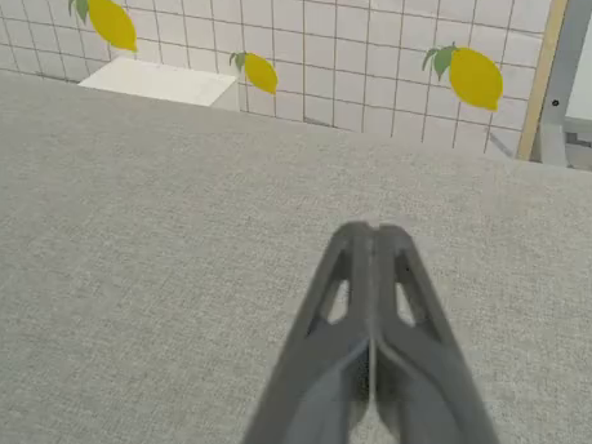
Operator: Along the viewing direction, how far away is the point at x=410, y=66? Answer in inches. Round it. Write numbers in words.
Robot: Thirty-six inches
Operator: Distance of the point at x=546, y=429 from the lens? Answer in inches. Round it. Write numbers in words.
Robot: Ten inches
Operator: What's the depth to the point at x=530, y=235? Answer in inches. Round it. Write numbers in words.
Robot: Fourteen inches
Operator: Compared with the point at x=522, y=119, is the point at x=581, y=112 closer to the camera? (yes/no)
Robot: No
